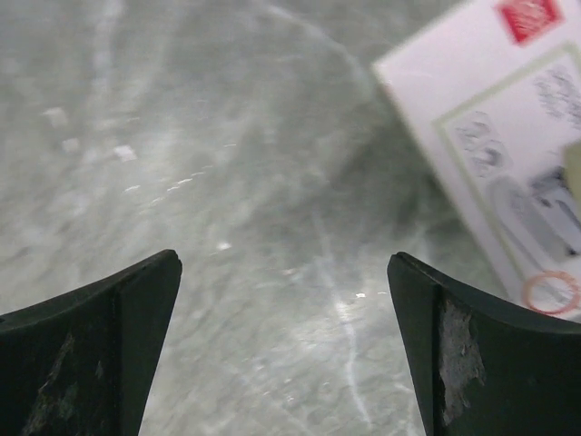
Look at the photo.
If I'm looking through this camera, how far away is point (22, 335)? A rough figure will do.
Estimated at 0.07 metres.
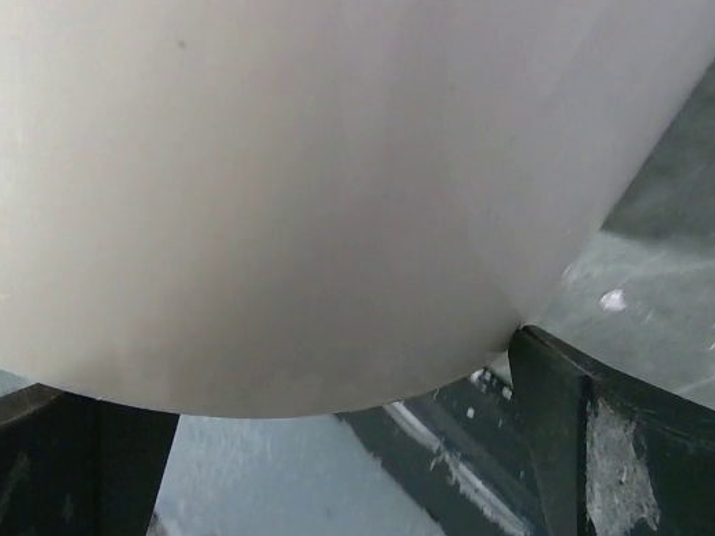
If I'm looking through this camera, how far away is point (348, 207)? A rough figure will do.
Estimated at 0.08 metres.
